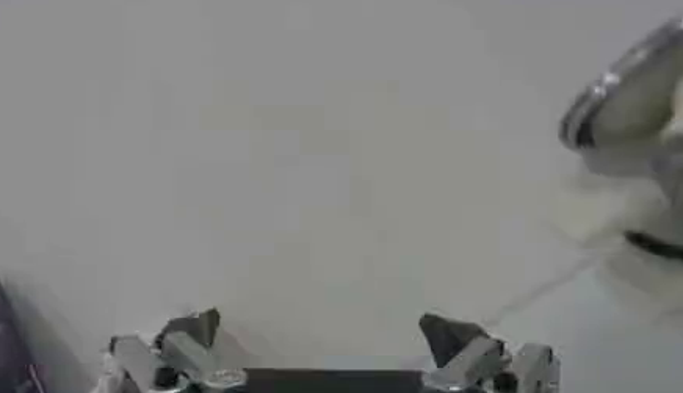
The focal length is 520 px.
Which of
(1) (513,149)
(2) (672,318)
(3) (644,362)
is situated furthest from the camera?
(1) (513,149)

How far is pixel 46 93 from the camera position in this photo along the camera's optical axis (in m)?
0.678

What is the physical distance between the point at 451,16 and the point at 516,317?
0.369 m

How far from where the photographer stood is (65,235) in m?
0.710

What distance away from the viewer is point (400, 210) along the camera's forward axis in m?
0.666

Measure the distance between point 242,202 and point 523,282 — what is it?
0.374m

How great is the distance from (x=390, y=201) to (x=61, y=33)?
0.492m

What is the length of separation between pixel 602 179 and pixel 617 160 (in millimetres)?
30

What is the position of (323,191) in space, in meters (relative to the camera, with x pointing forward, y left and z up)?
(0.670, 0.024, 0.006)

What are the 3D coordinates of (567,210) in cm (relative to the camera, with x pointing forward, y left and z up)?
(30.9, -12.9, -0.8)

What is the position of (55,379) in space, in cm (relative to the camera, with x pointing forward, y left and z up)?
(74.1, 43.0, -27.6)

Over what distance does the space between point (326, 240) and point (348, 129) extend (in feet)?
0.485

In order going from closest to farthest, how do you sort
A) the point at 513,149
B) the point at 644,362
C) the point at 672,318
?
the point at 672,318, the point at 644,362, the point at 513,149

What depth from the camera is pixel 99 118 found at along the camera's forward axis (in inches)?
26.67

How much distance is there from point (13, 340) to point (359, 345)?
0.492 metres

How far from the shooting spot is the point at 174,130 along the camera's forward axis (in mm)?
672

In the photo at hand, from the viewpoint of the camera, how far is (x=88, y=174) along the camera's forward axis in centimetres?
69.2

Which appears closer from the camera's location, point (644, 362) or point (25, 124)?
point (644, 362)

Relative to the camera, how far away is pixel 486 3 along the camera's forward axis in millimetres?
605

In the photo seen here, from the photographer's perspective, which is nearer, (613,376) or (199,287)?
(613,376)

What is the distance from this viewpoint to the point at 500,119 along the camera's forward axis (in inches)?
24.88

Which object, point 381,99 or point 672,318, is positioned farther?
point 381,99

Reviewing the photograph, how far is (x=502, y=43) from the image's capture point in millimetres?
612
